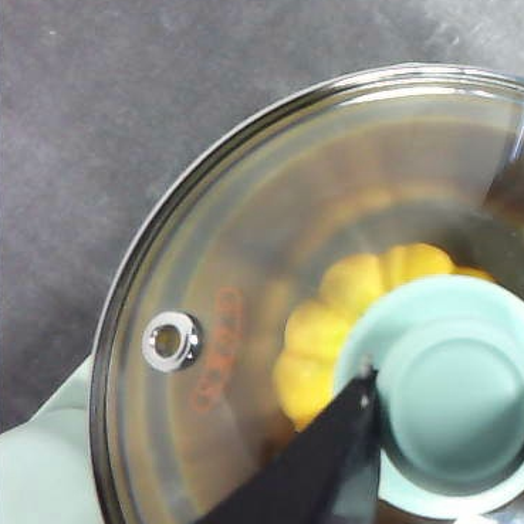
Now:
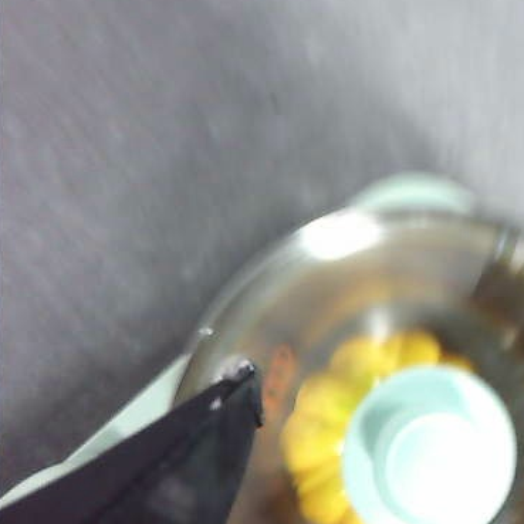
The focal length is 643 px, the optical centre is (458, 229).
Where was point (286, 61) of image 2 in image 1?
out of view
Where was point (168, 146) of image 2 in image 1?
[112, 42]
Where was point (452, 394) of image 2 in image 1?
[471, 307]
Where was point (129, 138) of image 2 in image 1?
[66, 35]
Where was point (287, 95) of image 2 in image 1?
out of view
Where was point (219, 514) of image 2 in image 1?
on the gripper
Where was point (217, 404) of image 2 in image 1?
on the gripper
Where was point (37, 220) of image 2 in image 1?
out of view
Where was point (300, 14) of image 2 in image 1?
out of view
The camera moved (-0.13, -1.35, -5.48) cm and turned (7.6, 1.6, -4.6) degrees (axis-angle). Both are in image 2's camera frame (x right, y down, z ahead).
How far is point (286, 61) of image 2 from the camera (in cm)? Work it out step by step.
Match in image 1: out of view, so can't triangulate
Estimated depth ≈ 38.0 cm
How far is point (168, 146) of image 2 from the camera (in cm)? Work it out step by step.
Match in image 1: (112, 42)
Lens distortion: small
Corrected for the turn = (112, 42) rotated by (-7.6, -1.6, 4.6) degrees = (113, 102)
Parallax in x = 113 − 168 = -55 px
Pixels from centre = 113 − 458 = -345 px
Depth = (focal length × move right − pixels from centre × move ahead) / parallax = (643 × (-0.13) − (-345) × (-5.48)) / (-55) = (-83.59 − 1890.6) / (-55) = -1974.19 / (-55) = 35.9 cm
